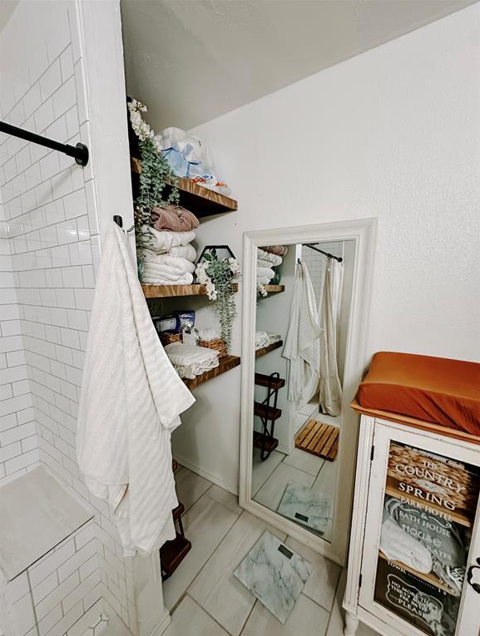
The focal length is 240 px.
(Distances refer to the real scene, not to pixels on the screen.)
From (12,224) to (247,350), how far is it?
121 centimetres

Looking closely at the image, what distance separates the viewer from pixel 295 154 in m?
1.09

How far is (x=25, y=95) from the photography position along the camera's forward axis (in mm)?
840

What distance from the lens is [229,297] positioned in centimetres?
136

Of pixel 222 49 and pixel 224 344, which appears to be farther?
pixel 224 344

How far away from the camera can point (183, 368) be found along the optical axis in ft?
3.69

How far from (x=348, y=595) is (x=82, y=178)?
67.2 inches

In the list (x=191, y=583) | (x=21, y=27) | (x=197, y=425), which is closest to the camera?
(x=21, y=27)

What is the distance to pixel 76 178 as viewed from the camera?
74 cm

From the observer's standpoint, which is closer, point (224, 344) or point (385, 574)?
point (385, 574)

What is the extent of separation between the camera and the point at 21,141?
89cm

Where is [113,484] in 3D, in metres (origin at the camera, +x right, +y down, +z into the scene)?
(-0.36, 0.47, 0.69)

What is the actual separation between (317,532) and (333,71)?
210cm

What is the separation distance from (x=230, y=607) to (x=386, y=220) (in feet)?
5.63

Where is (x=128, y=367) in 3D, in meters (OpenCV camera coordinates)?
(-0.31, 0.14, 0.67)

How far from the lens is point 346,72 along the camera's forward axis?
95cm

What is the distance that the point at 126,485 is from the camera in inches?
28.9

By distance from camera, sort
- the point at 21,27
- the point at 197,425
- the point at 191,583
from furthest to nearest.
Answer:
the point at 197,425
the point at 191,583
the point at 21,27

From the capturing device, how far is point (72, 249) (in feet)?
2.62

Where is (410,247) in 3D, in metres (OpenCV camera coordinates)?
(0.63, -0.26, 0.90)

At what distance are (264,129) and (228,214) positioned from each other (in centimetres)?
41

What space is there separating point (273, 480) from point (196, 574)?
0.55 metres

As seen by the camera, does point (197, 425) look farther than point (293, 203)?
Yes
